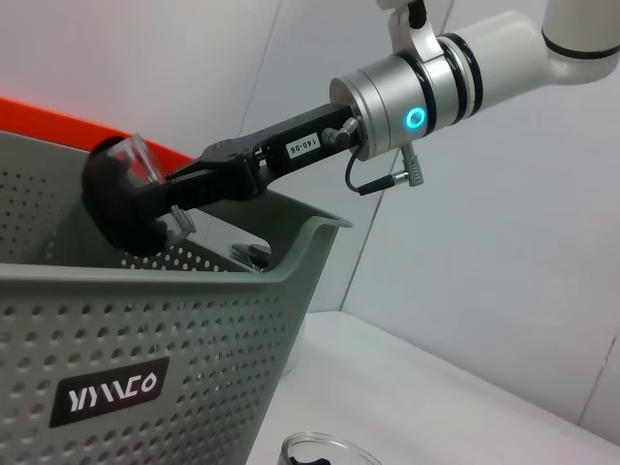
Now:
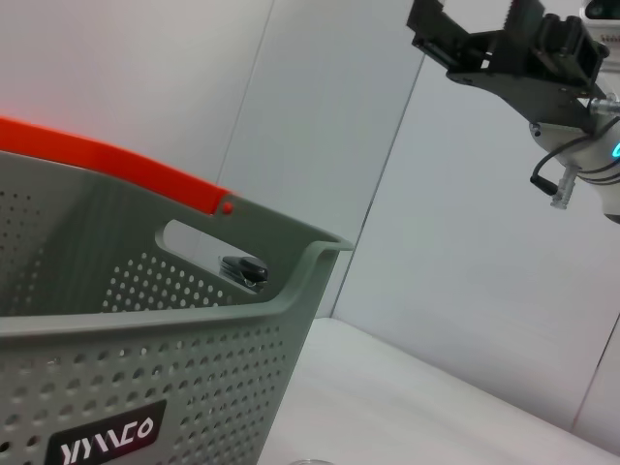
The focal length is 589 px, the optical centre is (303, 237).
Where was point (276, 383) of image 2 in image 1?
[276, 353]
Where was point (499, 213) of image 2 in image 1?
[505, 206]
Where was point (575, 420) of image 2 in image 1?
[581, 412]
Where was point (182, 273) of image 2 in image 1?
[189, 254]
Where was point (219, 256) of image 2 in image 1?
[229, 243]
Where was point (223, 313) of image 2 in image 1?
[222, 277]
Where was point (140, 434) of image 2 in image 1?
[144, 388]
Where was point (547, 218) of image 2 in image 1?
[554, 211]
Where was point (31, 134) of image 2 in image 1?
[46, 119]
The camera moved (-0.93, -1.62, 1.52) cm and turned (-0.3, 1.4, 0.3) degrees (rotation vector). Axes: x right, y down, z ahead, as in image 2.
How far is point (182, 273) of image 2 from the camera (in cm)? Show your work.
Match in image 1: (189, 254)
Lens distortion: small
With the camera's turn undone = (189, 254) rotated by (0.3, -1.4, -0.3) degrees = (174, 252)
Disparity in y = 252 − 273 = -21 px
Pixels from centre = 252 − 237 = 15 px
Depth = (focal length × move down − pixels from centre × move ahead) / disparity = (589 × (-1.62) − 15 × 1.52) / (-21) = (-954.18 − 22.8) / (-21) = -976.98 / (-21) = 46.5 cm
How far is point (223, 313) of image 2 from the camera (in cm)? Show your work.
Match in image 1: (222, 277)
Lens distortion: small
With the camera's turn undone = (222, 277) rotated by (0.3, -1.4, -0.3) degrees = (208, 275)
Disparity in y = 275 − 313 = -38 px
Pixels from centre = 275 − 237 = 38 px
Depth = (focal length × move down − pixels from centre × move ahead) / disparity = (589 × (-1.62) − 38 × 1.52) / (-38) = (-954.18 − 57.76) / (-38) = -1011.94 / (-38) = 26.6 cm
